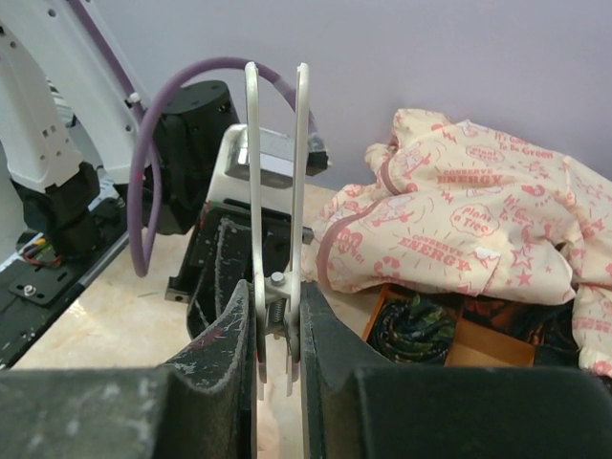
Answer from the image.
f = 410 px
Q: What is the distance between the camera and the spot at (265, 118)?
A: 27.9 in
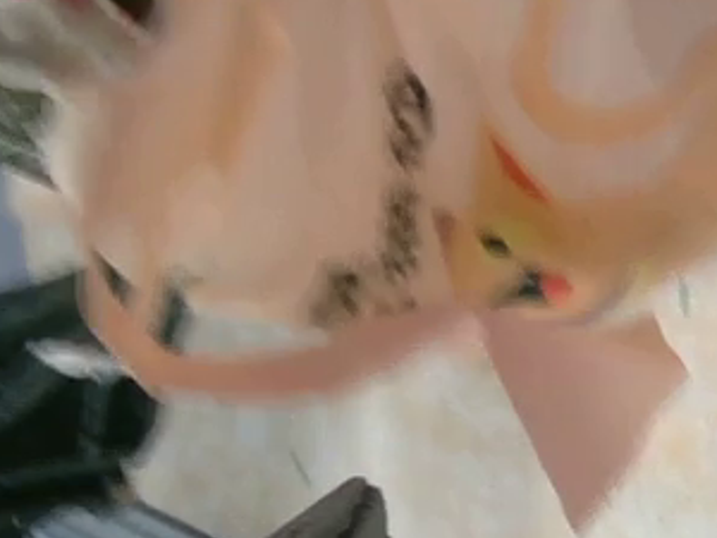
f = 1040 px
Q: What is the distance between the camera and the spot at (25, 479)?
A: 14.6 in
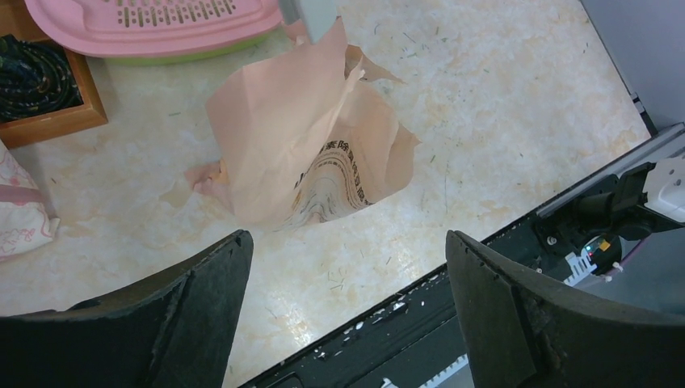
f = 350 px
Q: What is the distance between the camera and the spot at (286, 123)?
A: 7.9 in
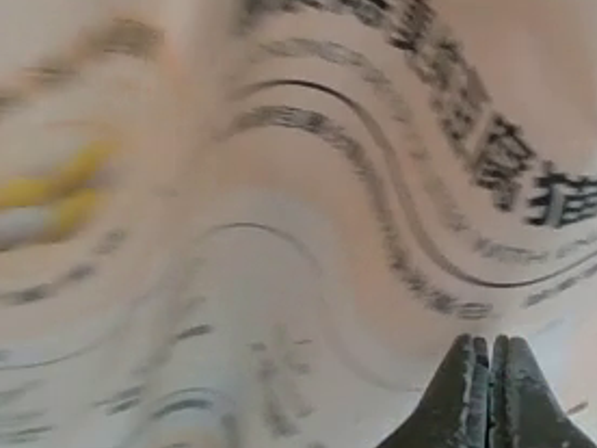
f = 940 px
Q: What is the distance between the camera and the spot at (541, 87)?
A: 4.6 in
